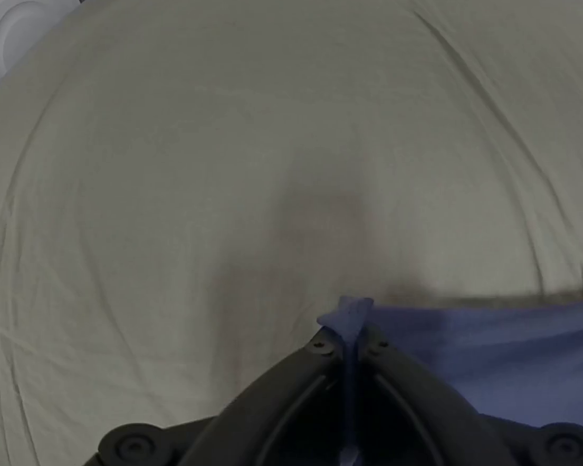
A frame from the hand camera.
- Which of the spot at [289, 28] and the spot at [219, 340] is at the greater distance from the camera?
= spot at [289, 28]
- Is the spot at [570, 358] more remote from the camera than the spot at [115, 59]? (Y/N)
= N
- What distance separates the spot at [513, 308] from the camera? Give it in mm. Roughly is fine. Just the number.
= 122
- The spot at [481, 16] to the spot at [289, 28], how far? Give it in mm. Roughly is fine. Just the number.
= 246
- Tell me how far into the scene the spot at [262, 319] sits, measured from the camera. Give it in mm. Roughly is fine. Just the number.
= 142
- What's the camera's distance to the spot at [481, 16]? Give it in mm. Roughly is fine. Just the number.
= 250
